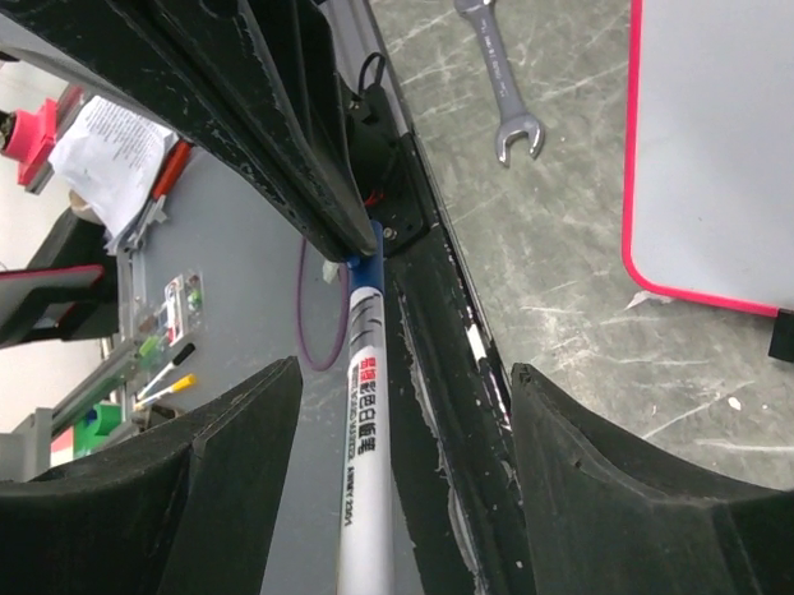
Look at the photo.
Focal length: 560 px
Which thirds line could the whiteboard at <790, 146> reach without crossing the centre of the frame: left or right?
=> right
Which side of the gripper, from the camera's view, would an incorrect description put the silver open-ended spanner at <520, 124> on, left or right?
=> left
